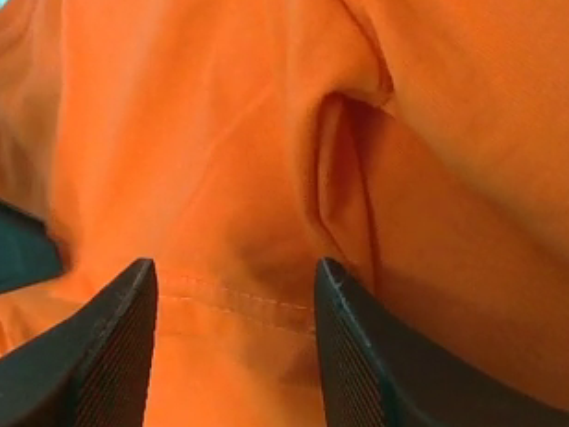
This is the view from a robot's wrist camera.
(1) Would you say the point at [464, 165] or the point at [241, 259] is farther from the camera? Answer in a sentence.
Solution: In this photo, of the point at [464, 165] and the point at [241, 259], the more distant one is the point at [241, 259].
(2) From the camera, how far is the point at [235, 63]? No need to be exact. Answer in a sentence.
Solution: The estimated depth of the point at [235, 63] from the camera is 177 mm.
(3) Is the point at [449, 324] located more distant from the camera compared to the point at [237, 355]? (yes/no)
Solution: no
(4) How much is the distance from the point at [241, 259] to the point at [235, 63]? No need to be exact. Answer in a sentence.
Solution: As the crow flies, the point at [241, 259] to the point at [235, 63] is 48 mm.
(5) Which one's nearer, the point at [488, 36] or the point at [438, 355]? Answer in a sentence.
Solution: Of the point at [488, 36] and the point at [438, 355], the camera is closer to the point at [438, 355].
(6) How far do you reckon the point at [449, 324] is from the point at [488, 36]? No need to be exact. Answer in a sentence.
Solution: The segment joining the point at [449, 324] and the point at [488, 36] has a length of 49 mm.
